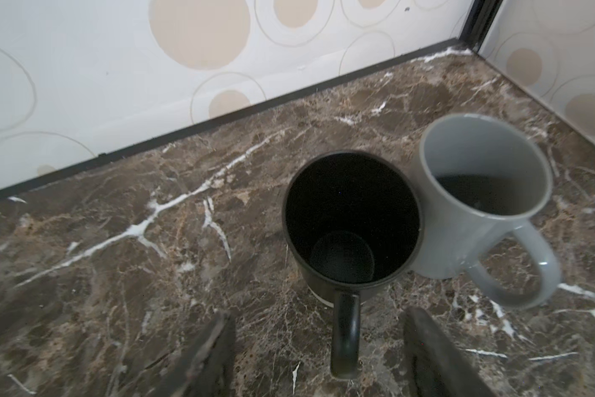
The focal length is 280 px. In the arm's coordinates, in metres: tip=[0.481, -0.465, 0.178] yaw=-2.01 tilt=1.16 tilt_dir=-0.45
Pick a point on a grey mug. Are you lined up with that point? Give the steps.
Grey mug: pixel (481, 171)
Going straight down, the gripper lands at: (311, 379)
Offset right in the image: about 0.131 m
Offset up in the image: about 0.116 m
Image right, in the arm's axes = (cos(yaw), sin(yaw)) = (cos(-2.01), sin(-2.01)) = (-0.425, -0.905)
Image up, in the arm's axes = (-sin(yaw), cos(yaw)) = (0.905, -0.425)
Move = offset right * image right + offset up * image up = 0.131 * (-0.425, -0.905) + 0.116 * (0.905, -0.425) = (0.049, -0.168) m
New position = tip + move = (0.481, -0.465) + (0.049, -0.168) = (0.530, -0.633) m
Distance to move = sqrt(0.049^2 + (-0.168)^2) = 0.175 m
Lined up (within 0.02 m)? 0.175 >= 0.02, so no
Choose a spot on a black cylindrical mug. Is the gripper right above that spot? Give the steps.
Black cylindrical mug: pixel (346, 178)
Going straight down, the gripper lands at: (311, 379)
Offset right in the image: about 0.026 m
Offset up in the image: about 0.110 m
Image right, in the arm's axes = (cos(yaw), sin(yaw)) = (cos(-2.01), sin(-2.01)) = (-0.425, -0.905)
Image up, in the arm's axes = (-sin(yaw), cos(yaw)) = (0.905, -0.425)
Move = offset right * image right + offset up * image up = 0.026 * (-0.425, -0.905) + 0.110 * (0.905, -0.425) = (0.088, -0.070) m
New position = tip + move = (0.481, -0.465) + (0.088, -0.070) = (0.569, -0.535) m
Distance to move = sqrt(0.088^2 + (-0.070)^2) = 0.112 m
Lined up (within 0.02 m)? 0.112 >= 0.02, so no
